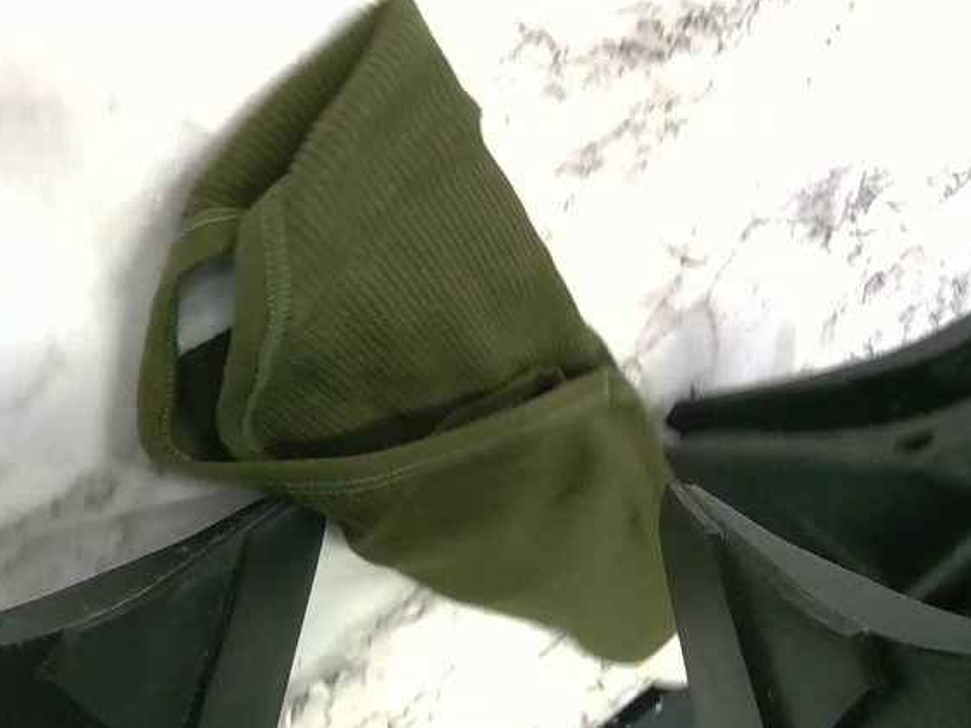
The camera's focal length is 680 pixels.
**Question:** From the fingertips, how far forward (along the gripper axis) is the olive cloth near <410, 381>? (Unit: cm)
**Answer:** 2.1 cm

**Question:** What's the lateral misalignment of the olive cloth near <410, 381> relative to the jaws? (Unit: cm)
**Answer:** left: 1.7 cm

